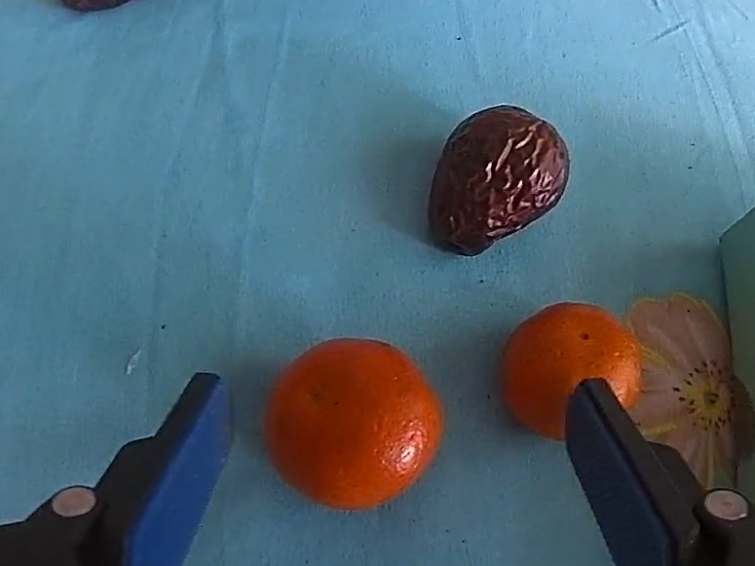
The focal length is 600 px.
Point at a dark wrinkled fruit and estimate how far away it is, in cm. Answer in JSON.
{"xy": [500, 176], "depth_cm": 15.4}
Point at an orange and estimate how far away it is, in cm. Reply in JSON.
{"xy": [354, 419], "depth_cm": 11.5}
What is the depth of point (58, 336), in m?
0.135
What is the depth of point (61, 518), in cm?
6.7
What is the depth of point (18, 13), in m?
0.178
